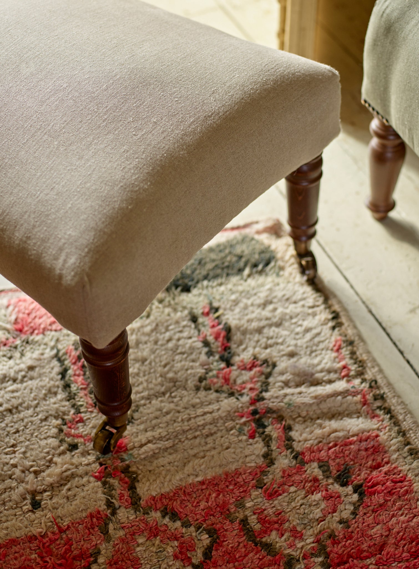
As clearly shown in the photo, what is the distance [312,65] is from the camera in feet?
2.26

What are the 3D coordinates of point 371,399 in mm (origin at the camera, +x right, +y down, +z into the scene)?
(230, 164, 789)

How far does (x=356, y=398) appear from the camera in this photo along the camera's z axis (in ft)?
2.60

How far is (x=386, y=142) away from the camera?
91 centimetres

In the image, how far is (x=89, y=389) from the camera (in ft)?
2.67

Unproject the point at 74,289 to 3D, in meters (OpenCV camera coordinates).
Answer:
(-0.12, 0.00, 0.50)

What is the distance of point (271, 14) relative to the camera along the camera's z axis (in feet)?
5.21

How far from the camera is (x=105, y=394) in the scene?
654mm

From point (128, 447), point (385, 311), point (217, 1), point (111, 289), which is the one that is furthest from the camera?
point (217, 1)

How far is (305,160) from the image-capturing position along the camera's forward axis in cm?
73

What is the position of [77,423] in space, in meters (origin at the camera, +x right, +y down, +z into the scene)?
(-0.19, 0.19, 0.78)

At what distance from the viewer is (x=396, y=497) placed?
0.69m

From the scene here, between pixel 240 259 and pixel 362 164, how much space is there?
38 centimetres

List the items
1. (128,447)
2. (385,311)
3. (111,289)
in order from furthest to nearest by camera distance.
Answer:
(385,311)
(128,447)
(111,289)

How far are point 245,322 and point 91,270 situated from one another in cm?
43

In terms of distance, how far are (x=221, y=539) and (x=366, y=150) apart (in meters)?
0.86

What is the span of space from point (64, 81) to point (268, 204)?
57 centimetres

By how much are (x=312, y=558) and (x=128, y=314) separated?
36cm

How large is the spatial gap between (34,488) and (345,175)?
818 mm

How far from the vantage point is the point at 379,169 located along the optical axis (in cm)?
95

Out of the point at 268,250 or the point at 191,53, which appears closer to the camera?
the point at 191,53

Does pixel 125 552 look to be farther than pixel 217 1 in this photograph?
No

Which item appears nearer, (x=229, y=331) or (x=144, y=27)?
(x=144, y=27)
